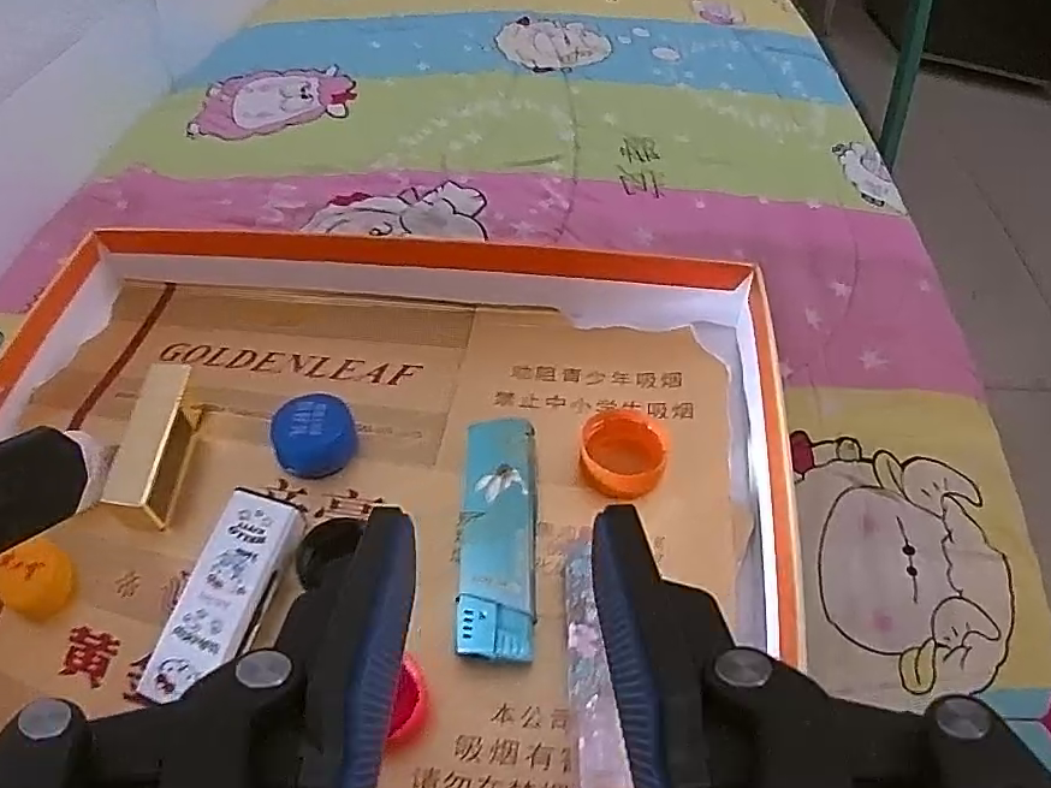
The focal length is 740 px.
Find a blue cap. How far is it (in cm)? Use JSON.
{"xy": [313, 432], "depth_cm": 24.3}
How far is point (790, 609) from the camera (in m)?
0.183
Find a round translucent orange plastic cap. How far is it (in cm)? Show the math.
Position in the image: (621, 449)
Edge pixels: (580, 454), (667, 454)
Span in pixels = 667 - 580 = 87 px
True span ≈ 3.0 cm
Distance = focal length · true span / span in pixels = 740 · 3.0 / 87 = 25.5 cm
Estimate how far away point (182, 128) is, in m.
0.449
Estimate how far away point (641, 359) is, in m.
0.285
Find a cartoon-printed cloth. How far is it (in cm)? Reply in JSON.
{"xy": [674, 117], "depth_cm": 43.0}
